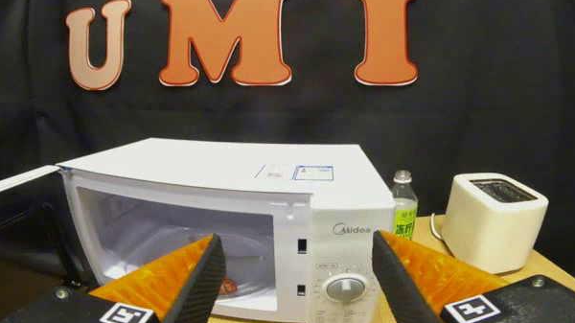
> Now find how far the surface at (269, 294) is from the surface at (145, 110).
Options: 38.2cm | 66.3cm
66.3cm
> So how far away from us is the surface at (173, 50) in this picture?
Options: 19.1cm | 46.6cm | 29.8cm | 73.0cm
73.0cm
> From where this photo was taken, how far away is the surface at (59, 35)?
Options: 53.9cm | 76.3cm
76.3cm
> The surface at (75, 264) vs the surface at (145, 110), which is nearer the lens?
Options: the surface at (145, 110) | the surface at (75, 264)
the surface at (75, 264)
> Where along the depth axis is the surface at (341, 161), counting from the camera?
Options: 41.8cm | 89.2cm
41.8cm
